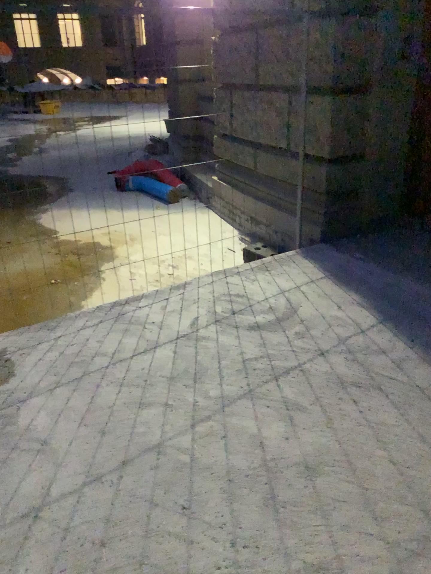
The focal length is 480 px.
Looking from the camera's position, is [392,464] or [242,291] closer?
[392,464]

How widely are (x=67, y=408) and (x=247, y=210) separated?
2.03 metres

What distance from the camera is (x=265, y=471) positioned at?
1.82m

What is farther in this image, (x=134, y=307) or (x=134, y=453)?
(x=134, y=307)

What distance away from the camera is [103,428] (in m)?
2.08

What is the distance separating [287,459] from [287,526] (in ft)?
0.94

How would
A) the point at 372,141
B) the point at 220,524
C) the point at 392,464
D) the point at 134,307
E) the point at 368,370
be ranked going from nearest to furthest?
the point at 220,524 < the point at 392,464 < the point at 368,370 < the point at 134,307 < the point at 372,141

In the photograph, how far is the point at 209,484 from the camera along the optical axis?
178cm

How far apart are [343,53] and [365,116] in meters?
0.50

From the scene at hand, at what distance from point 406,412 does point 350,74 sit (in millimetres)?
2567

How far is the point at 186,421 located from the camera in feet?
6.87

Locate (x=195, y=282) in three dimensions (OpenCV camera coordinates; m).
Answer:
(-0.14, 0.01, 3.36)

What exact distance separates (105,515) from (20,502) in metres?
0.34

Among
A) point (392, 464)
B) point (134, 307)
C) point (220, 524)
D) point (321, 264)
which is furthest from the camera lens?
point (321, 264)

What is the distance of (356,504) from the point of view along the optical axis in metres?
1.67

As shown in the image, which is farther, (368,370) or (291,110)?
(291,110)

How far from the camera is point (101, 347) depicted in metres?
2.67

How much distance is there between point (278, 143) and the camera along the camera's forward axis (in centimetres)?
391

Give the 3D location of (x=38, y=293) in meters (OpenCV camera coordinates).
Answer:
(-1.41, 0.10, 3.82)

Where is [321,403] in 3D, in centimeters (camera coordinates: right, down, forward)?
(48, 55, 214)

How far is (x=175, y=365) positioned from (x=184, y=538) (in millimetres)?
986

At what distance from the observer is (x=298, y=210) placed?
12.7ft

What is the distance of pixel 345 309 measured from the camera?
9.48 ft
